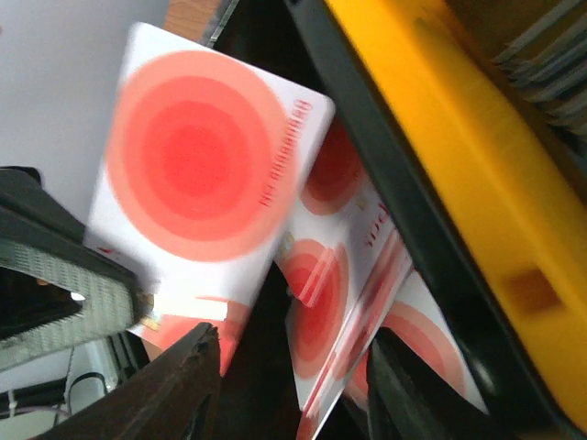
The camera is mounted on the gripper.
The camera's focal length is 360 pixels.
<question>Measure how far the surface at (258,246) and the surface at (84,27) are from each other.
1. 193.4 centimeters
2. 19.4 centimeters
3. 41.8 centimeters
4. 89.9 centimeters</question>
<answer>3. 41.8 centimeters</answer>
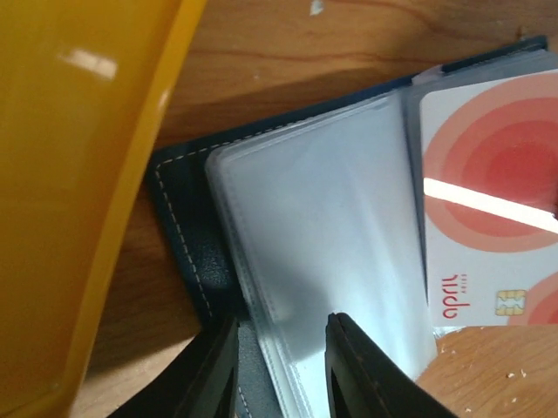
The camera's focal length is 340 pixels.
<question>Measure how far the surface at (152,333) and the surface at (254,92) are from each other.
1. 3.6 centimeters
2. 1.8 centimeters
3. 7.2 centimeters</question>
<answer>3. 7.2 centimeters</answer>
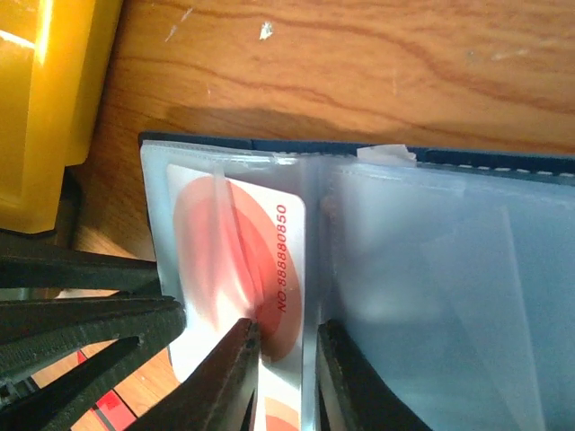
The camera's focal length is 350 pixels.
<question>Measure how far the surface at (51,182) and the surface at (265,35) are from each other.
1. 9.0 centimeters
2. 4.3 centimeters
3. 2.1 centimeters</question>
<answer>1. 9.0 centimeters</answer>
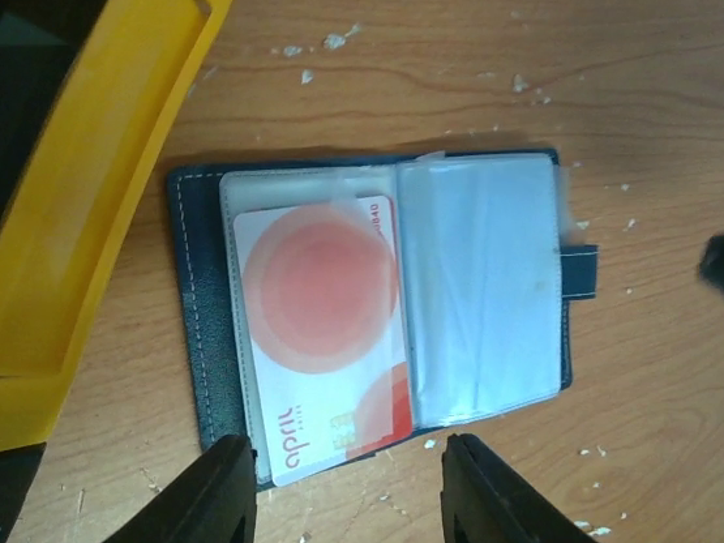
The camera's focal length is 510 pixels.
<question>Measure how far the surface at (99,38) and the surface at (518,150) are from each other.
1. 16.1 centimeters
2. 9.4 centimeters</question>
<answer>1. 16.1 centimeters</answer>
